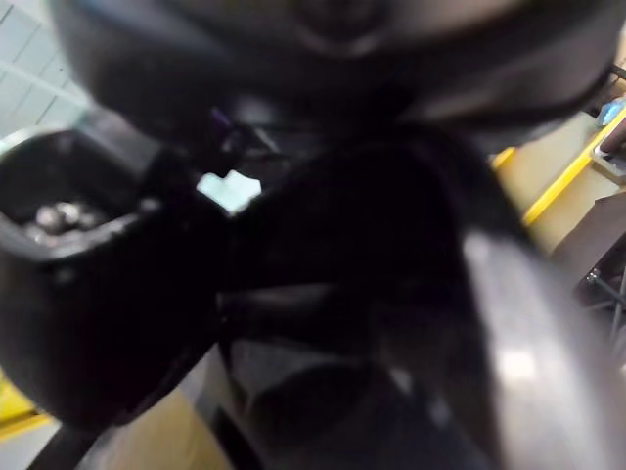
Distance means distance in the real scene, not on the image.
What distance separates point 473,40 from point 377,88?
15 mm

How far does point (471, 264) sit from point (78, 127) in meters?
0.074

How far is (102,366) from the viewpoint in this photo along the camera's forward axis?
0.052 meters

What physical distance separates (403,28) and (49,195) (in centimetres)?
6.2

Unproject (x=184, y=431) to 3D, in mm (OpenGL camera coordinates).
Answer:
(-32, -45, -70)

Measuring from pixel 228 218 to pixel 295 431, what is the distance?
1.98 inches

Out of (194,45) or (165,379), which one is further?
(165,379)

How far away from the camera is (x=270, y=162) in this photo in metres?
0.068

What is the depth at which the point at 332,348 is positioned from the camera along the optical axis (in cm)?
6.4

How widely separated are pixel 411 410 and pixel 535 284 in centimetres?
3.8

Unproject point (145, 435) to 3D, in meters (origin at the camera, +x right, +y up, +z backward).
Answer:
(-0.045, -0.050, -0.076)

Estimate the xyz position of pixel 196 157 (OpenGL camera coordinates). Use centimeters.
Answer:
(-2.5, 1.7, -6.1)

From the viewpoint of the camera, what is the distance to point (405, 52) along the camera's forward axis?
44 millimetres

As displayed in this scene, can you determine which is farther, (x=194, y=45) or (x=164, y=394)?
(x=164, y=394)

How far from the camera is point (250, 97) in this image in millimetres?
50

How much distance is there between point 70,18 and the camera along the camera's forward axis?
1.67 inches

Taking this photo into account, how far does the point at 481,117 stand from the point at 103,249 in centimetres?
6.7

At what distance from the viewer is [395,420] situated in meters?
0.056

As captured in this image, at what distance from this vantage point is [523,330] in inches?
2.39

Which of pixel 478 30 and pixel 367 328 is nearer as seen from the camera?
pixel 478 30

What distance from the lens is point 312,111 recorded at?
0.169ft
